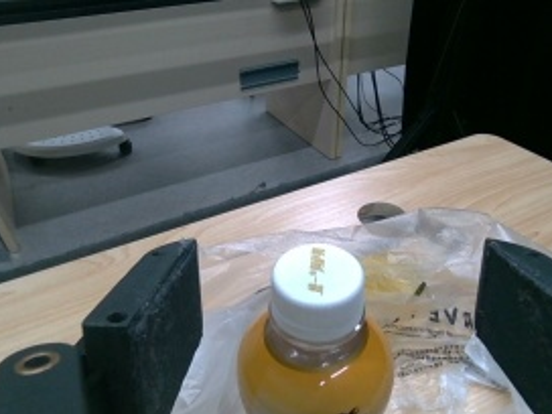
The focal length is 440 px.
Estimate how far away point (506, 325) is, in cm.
9.1
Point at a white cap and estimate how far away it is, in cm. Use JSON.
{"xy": [317, 277], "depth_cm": 13.7}
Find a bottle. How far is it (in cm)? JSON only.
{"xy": [315, 352], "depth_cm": 14.0}
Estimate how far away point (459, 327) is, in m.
0.310
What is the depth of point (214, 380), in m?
0.215
